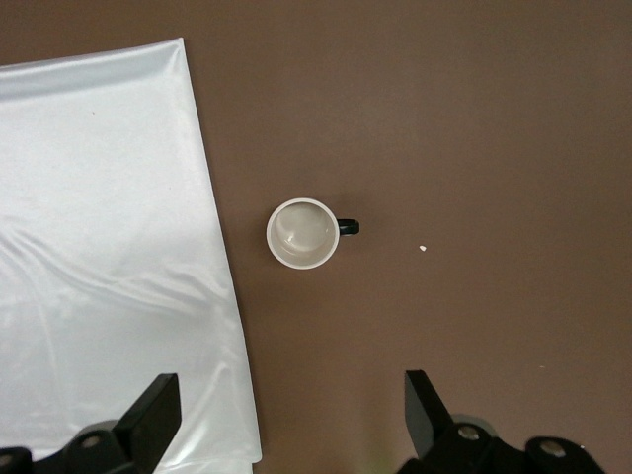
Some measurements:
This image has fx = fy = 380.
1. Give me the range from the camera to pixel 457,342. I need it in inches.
24.6 inches
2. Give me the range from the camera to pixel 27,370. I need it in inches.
24.1 inches
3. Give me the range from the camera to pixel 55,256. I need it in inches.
22.8 inches
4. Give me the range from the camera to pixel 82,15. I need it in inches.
20.6 inches
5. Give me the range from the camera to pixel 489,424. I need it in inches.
25.7 inches
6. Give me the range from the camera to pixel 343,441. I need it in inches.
25.7 inches
